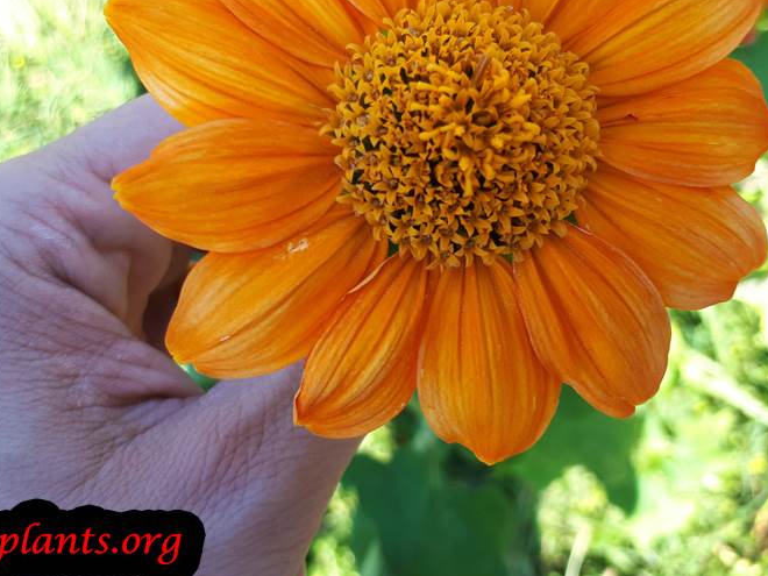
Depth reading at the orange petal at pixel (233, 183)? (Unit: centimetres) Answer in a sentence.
The camera sees the orange petal at pixel (233, 183) at a depth of 11.9 cm.
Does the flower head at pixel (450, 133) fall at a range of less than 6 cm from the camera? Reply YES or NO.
NO
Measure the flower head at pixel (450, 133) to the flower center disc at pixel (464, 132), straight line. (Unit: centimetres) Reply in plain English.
Straight-line distance, the flower head at pixel (450, 133) to the flower center disc at pixel (464, 132): 0.2 cm.
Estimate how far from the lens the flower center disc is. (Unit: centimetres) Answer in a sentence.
From the viewpoint of this photo, the flower center disc is 12.1 cm away.
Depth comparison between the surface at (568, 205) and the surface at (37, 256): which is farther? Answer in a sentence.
Of the surface at (568, 205) and the surface at (37, 256), the one sitting further away is the surface at (37, 256).
